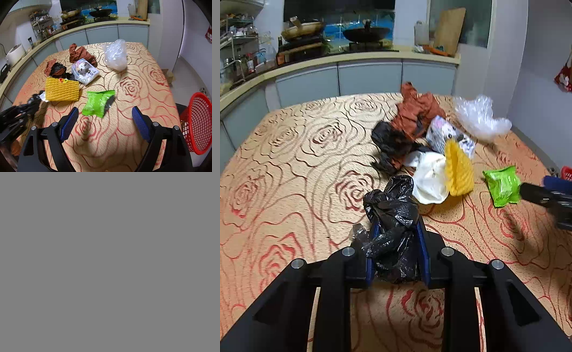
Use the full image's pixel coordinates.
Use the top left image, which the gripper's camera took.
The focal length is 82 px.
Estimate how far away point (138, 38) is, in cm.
79.6
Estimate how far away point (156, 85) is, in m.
0.176
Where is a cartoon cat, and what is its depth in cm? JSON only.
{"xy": [85, 70], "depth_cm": 20.7}
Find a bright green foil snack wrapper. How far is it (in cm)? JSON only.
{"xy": [99, 102], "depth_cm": 14.4}
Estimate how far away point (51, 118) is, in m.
0.154
